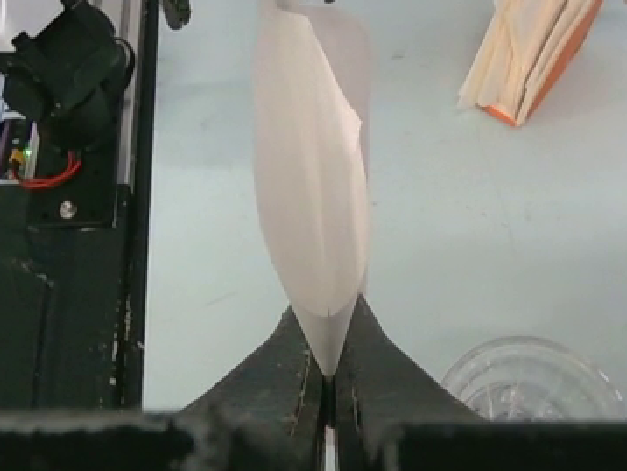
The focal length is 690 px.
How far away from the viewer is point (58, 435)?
0.034 metres

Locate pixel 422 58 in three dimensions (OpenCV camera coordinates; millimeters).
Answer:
(110, -178, 682)

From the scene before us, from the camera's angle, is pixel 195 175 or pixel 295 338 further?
pixel 195 175

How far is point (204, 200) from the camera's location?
1.995 ft

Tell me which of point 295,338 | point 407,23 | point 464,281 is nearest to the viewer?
point 295,338

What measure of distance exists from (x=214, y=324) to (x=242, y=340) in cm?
2.7

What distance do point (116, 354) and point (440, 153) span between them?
0.332m

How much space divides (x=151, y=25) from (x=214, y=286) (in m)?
0.301

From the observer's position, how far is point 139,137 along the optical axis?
63.8cm

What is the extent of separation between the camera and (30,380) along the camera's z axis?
0.531 meters

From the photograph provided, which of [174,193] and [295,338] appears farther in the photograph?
[174,193]

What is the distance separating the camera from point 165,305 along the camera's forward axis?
564mm

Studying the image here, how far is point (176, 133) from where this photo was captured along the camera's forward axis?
64.0 cm

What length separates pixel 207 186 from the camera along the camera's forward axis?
615 millimetres

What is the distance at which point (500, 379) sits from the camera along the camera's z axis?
1.251ft

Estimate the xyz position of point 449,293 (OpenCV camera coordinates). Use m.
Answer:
(0.113, 0.048, 0.568)

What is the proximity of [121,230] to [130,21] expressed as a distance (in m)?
0.239

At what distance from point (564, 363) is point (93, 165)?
1.409ft

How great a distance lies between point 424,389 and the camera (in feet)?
0.286

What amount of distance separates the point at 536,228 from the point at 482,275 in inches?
2.75

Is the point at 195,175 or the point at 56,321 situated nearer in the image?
the point at 56,321

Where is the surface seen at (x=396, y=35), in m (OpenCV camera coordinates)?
(0.085, -0.205, 0.695)

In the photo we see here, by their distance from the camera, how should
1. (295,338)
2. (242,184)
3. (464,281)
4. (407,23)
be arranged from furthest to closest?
(407,23)
(242,184)
(464,281)
(295,338)
